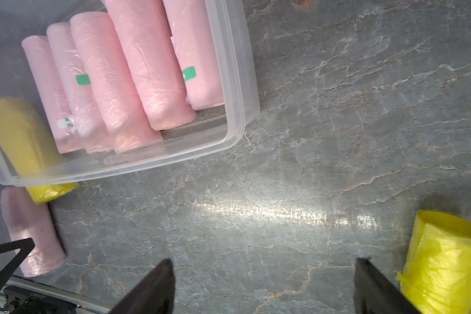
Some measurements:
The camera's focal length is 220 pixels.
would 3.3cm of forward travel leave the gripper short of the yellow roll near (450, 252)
yes
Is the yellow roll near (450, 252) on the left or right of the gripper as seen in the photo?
right
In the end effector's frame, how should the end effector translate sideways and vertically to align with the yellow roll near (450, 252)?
14.4cm right; 5.5cm down
